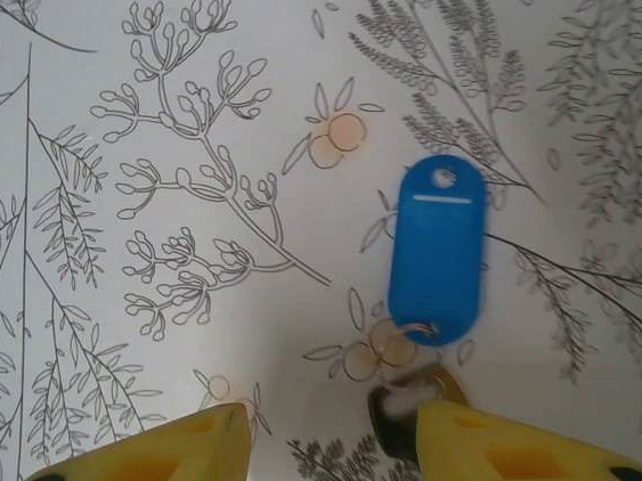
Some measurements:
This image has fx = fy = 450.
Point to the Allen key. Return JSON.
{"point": null}
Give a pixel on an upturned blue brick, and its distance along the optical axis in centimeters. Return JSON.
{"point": null, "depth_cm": null}
Find the flat-lying blue-headed key. Give the pixel, then the depth in centimeters. Return JSON.
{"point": [438, 247], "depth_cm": 11.3}
